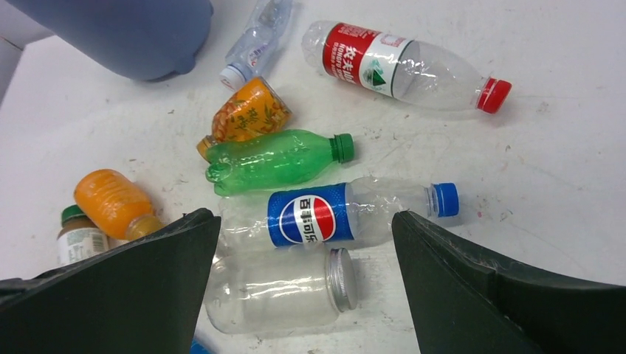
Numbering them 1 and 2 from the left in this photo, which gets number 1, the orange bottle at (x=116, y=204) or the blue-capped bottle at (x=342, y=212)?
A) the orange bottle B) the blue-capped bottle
A) the orange bottle
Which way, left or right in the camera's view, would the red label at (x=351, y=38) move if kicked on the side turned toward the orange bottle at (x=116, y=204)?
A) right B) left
A) right
